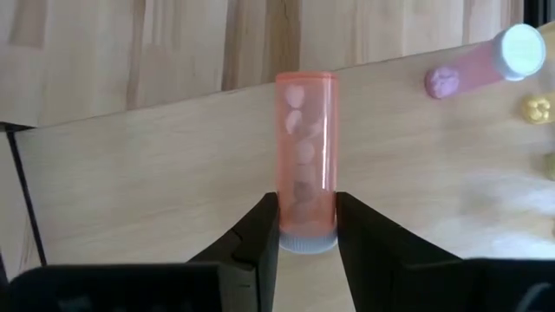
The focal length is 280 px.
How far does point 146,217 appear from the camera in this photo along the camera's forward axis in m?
0.169

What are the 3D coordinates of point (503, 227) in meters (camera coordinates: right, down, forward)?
(0.168, 0.055, 0.212)

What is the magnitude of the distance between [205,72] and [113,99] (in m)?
0.102

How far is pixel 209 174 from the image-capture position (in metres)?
0.176

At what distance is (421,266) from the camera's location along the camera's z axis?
0.053 m

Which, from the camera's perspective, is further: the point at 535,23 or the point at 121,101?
the point at 535,23

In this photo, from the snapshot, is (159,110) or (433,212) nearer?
(159,110)

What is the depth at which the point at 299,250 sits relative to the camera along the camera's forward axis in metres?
0.096

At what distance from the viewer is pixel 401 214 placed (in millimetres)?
200

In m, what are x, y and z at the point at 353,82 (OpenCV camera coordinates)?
(0.048, -0.050, 0.192)

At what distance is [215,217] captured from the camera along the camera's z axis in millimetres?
177

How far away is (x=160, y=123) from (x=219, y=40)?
188 mm

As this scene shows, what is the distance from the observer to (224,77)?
1.051ft

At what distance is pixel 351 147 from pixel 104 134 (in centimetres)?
15.6

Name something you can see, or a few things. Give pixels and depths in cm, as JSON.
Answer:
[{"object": "translucent pink medicine bottle", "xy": [305, 165], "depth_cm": 9.3}]

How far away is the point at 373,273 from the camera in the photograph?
0.069 metres

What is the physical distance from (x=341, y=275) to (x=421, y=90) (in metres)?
0.142

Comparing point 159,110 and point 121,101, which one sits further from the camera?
point 121,101
